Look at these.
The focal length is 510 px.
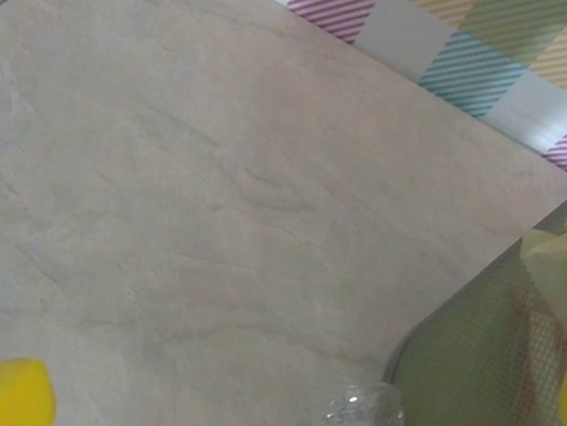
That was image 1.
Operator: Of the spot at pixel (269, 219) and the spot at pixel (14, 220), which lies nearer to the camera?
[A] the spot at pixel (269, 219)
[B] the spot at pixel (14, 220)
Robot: B
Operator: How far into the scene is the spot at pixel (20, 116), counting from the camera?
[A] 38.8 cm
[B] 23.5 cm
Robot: A
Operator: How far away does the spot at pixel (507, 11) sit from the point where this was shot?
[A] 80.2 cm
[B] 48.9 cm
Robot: B
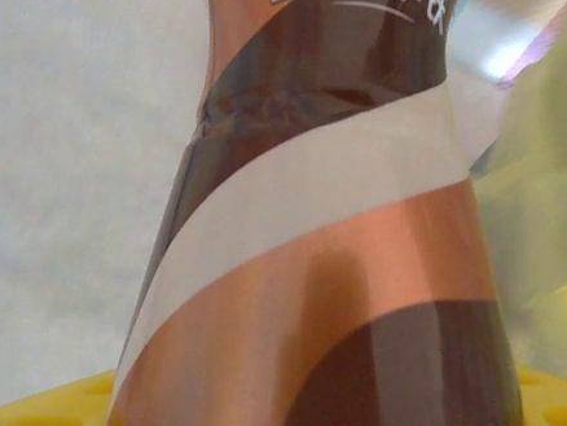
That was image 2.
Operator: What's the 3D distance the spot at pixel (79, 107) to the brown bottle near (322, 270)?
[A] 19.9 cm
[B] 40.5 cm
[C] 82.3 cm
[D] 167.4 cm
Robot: B
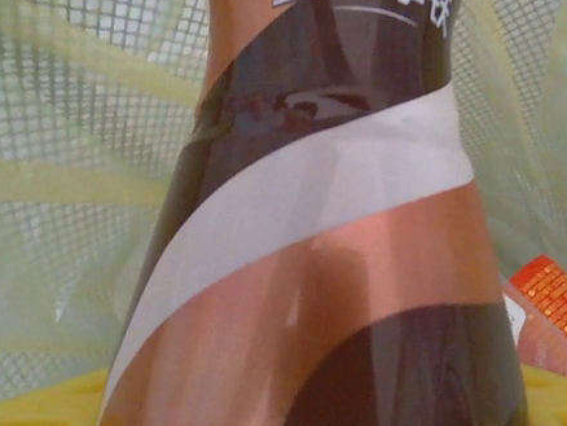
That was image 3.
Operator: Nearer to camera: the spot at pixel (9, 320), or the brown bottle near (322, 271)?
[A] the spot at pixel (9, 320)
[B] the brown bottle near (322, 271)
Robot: B
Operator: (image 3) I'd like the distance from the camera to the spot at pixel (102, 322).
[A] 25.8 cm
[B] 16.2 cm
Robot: B
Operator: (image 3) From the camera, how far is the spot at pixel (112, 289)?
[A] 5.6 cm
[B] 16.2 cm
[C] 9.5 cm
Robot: B
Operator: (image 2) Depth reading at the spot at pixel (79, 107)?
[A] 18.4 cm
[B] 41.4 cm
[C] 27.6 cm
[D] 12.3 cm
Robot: B
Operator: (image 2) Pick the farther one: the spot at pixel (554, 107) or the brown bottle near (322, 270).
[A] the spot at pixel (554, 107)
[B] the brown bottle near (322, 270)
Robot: A
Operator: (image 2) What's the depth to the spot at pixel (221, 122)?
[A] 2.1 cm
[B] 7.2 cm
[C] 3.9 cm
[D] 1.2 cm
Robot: B
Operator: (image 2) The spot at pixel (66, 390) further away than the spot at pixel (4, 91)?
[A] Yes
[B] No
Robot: B
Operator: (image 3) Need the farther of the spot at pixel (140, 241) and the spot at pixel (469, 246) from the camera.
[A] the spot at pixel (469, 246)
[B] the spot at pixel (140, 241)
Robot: B
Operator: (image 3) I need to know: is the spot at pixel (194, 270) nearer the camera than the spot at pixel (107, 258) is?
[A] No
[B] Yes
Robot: B
